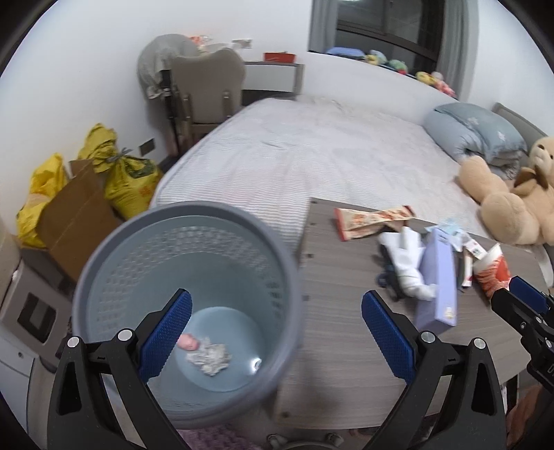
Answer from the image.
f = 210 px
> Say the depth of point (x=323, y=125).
~890 mm
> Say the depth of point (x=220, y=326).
~365 mm
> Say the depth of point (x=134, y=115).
~1036 mm
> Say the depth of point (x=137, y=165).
~986 mm
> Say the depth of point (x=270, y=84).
~1116 mm
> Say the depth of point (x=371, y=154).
~721 mm
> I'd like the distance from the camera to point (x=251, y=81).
~1117 mm
